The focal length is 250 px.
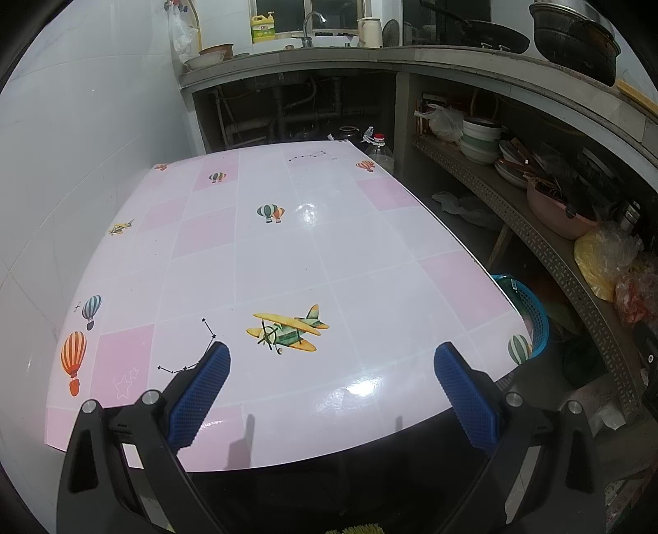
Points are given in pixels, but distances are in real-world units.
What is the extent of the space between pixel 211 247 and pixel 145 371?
0.174 metres

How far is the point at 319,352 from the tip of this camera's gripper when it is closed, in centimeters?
7.1

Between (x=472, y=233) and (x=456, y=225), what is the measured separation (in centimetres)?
8.7

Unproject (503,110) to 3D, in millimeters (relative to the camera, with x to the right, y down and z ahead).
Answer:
(848, -809, 800)

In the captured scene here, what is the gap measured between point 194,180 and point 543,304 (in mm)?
1009

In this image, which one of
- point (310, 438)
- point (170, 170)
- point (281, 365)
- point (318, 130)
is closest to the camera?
point (310, 438)

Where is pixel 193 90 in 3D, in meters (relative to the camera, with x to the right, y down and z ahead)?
(-0.637, -0.871, 0.813)

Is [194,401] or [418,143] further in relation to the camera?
[418,143]

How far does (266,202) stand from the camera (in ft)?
1.187

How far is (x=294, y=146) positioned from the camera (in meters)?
0.536

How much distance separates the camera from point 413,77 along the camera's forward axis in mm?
759

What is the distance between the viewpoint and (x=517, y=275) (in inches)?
31.33

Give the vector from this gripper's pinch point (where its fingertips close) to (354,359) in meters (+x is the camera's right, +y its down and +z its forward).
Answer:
(0.020, 0.030, 0.060)

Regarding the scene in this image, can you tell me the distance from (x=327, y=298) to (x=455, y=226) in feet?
3.388

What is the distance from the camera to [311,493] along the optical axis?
0.131m

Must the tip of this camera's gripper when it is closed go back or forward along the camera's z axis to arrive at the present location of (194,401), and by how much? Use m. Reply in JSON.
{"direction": "back", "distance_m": 0.058}

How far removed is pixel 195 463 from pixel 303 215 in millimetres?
308

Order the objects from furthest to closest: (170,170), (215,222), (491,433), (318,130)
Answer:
(318,130), (170,170), (215,222), (491,433)

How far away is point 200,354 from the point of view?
0.196 metres

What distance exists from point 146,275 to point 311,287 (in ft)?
0.731

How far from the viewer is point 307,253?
0.913 feet

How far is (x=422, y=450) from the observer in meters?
0.148

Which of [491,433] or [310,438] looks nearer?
[491,433]

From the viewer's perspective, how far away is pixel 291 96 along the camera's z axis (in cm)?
118.5

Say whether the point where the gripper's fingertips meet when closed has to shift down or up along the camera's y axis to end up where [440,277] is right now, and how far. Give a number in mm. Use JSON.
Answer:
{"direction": "up", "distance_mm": 33}

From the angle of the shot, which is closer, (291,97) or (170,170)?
(170,170)

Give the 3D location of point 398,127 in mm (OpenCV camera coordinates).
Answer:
(326, -695, 1001)
